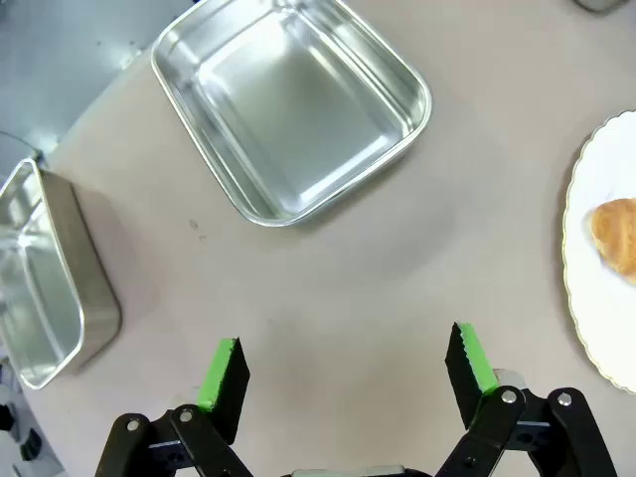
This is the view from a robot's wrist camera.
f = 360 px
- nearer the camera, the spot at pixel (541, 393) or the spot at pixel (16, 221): the spot at pixel (541, 393)
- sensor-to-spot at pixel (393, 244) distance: 234 millimeters
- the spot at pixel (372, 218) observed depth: 238 millimeters
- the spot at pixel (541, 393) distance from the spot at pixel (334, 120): 245 millimeters
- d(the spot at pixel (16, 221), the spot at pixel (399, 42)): 407 millimeters
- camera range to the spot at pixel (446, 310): 223 millimeters
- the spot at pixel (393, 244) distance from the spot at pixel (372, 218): 23 millimeters
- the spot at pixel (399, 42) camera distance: 245 millimeters
